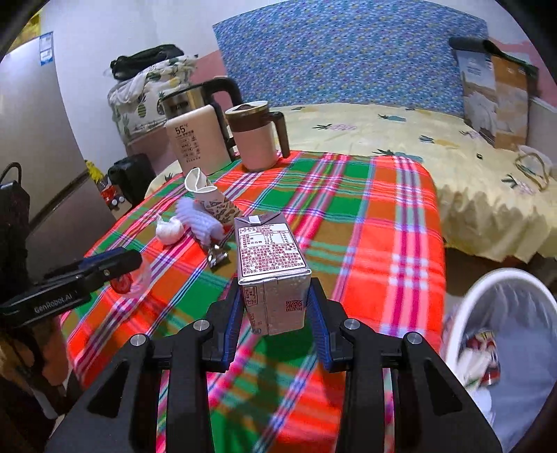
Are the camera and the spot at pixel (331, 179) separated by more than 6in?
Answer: yes
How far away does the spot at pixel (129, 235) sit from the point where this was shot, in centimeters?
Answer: 35.4cm
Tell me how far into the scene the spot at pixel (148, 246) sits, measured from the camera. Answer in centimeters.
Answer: 30.9cm
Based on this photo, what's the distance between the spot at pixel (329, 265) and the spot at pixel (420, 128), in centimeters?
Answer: 98.3cm
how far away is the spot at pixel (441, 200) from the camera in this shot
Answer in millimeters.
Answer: 404mm
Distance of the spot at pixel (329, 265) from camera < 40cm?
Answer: yes
